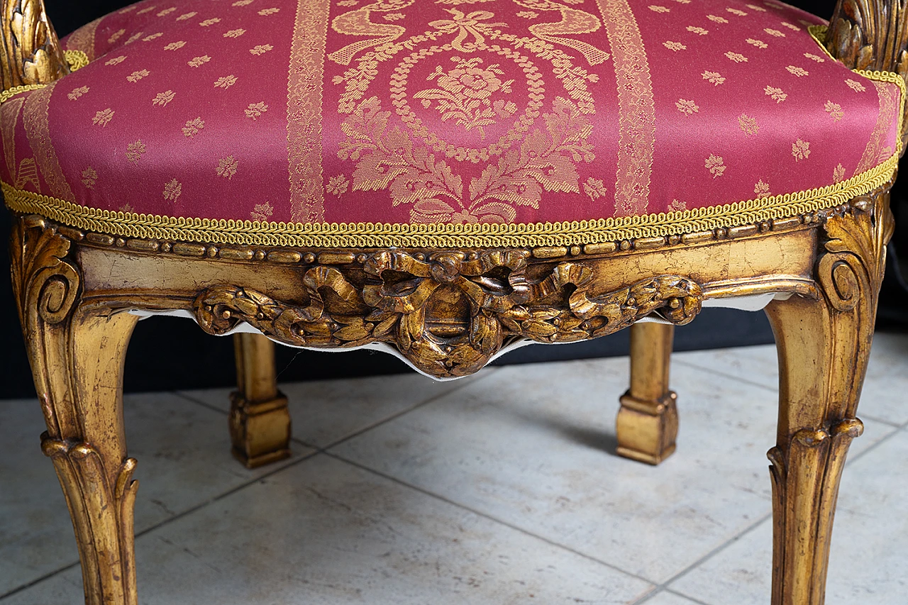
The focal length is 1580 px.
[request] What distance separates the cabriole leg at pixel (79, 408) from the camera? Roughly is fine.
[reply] About 107 centimeters
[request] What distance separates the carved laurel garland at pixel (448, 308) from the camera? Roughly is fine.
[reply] About 103 centimeters
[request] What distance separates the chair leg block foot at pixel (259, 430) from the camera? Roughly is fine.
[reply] About 153 centimeters
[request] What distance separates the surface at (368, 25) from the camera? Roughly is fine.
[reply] About 106 centimeters
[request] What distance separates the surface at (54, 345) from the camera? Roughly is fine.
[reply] About 106 centimeters
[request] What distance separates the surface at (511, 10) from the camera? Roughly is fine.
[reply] About 107 centimeters
